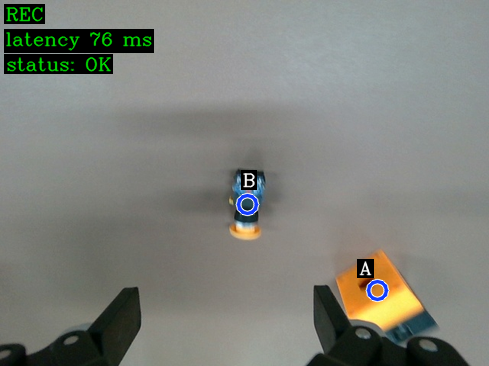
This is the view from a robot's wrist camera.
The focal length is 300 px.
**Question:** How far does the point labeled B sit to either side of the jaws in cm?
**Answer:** right 1.4 centimetres

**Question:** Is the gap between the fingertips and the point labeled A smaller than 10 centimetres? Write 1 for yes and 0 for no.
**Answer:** 0

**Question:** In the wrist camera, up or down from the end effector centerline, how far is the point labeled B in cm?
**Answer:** up 1.5 centimetres

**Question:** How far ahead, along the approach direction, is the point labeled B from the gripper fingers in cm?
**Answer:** 18.1 centimetres

